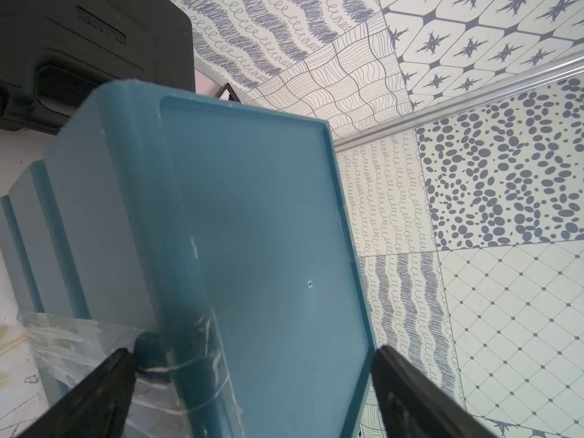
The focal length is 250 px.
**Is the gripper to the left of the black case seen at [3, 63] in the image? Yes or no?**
No

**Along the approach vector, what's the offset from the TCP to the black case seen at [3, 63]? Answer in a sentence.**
To be level with the black case seen at [3, 63], the gripper must still advance 14.5 cm.

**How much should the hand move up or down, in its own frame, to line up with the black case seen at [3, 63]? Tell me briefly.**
It's 10.0 cm up in the gripper's frame.

